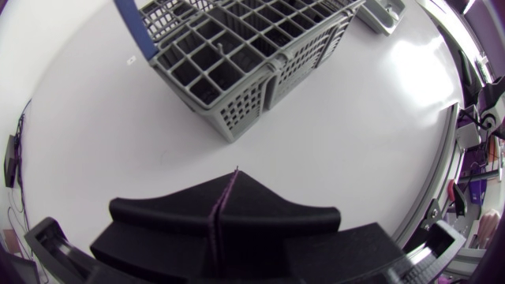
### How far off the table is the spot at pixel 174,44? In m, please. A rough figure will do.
0.12 metres

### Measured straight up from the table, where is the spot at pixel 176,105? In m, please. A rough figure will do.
0.00 metres

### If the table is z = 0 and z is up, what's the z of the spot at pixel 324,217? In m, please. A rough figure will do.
0.17 metres

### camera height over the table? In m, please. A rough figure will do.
0.21 metres

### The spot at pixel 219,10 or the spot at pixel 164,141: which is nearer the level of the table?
The spot at pixel 164,141

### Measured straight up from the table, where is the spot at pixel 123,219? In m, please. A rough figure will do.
0.17 metres

